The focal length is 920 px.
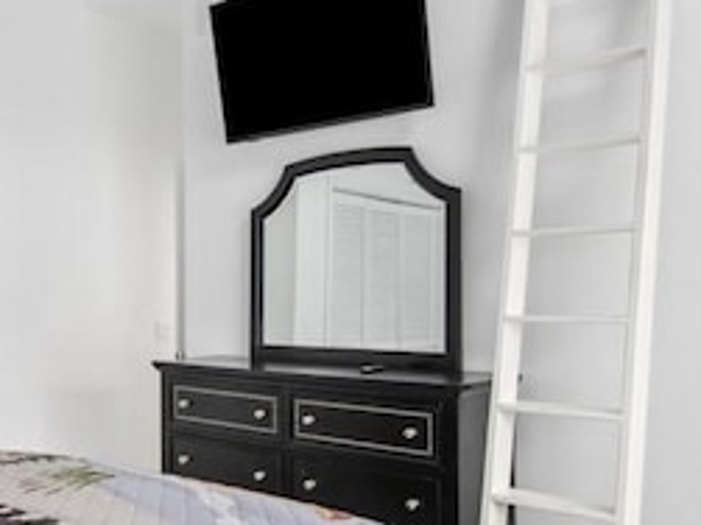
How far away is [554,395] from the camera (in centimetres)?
314

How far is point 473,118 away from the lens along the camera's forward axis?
133 inches

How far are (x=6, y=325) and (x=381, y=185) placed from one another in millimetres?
1898

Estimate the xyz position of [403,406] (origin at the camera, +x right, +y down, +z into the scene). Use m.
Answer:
(0.16, 0.47, 2.98)

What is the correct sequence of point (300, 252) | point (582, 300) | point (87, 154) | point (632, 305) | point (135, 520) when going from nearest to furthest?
point (135, 520) < point (632, 305) < point (582, 300) < point (300, 252) < point (87, 154)

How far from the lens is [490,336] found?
3271 millimetres

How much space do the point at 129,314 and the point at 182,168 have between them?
0.81m

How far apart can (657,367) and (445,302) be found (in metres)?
0.74

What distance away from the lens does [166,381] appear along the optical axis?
3.61m

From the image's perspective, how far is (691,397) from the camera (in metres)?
2.85

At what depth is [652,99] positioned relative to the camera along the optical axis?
2713 millimetres

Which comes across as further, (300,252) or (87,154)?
(87,154)

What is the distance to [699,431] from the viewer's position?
111 inches

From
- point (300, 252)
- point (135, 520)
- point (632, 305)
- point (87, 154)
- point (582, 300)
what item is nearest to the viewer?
point (135, 520)

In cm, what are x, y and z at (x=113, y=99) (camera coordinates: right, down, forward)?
(-123, -84, 469)

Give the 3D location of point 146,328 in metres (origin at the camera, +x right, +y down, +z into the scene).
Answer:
(-1.08, 0.35, 4.76)

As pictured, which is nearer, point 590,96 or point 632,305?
point 632,305

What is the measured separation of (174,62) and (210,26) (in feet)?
3.28

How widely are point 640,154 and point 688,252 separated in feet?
1.26

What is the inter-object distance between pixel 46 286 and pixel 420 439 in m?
2.22

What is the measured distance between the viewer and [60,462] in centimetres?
210

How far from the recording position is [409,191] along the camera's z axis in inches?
137

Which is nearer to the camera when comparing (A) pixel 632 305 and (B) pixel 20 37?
(A) pixel 632 305
